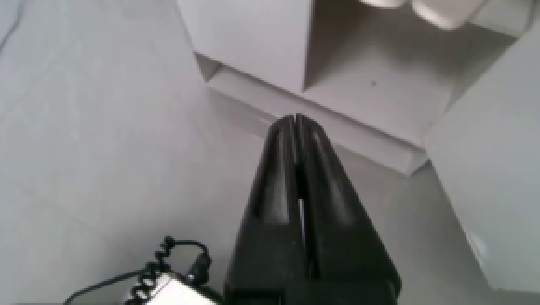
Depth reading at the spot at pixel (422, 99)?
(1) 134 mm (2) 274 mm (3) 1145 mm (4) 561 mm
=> (4)
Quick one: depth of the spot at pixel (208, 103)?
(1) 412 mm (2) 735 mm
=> (2)
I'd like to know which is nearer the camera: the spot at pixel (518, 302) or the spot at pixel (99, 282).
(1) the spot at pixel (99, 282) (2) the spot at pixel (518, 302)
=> (2)
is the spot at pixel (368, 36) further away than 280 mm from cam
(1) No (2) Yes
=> (2)
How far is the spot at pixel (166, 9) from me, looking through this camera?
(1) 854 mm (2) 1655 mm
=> (1)
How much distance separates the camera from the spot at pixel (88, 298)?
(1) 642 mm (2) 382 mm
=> (1)
